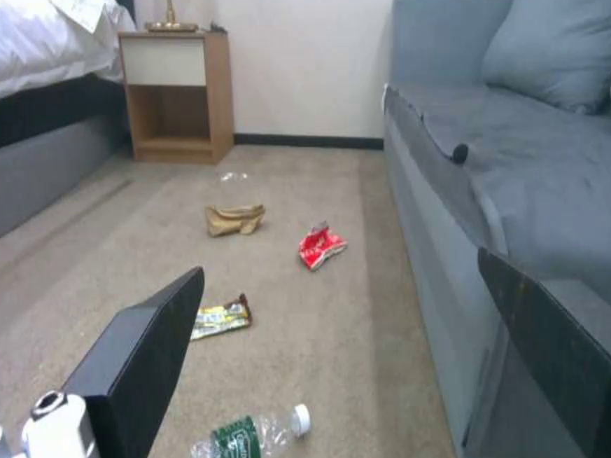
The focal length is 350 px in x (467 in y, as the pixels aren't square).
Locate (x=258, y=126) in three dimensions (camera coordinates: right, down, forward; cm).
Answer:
(-25.6, -42.3, 190.5)

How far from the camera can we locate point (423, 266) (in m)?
0.684

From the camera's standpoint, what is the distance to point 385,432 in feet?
1.813

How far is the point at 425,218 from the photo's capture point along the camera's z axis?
2.186 ft

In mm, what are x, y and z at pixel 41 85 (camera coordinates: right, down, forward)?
(-889, -364, 1178)

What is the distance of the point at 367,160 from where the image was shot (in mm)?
1718

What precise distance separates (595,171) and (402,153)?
48.4 centimetres

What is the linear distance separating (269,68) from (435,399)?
60.55 inches

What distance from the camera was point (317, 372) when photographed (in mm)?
655

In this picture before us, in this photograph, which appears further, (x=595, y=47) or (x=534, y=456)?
(x=595, y=47)

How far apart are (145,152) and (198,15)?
594 mm

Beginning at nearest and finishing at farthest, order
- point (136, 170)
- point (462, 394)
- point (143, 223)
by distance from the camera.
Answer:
point (462, 394) < point (143, 223) < point (136, 170)

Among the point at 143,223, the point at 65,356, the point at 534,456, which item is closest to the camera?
the point at 534,456

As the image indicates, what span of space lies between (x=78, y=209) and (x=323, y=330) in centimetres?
101.2

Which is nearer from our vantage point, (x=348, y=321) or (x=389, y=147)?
(x=348, y=321)

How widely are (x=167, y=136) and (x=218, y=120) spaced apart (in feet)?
0.897

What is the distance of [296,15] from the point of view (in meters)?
1.723

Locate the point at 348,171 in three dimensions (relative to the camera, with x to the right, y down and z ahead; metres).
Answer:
(0.201, -0.197, 1.584)

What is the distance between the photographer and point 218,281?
35.39 inches

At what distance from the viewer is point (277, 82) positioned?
5.987ft

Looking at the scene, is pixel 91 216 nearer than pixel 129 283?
No

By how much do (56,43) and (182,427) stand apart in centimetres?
116.8

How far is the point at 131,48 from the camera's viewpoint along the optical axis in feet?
4.969
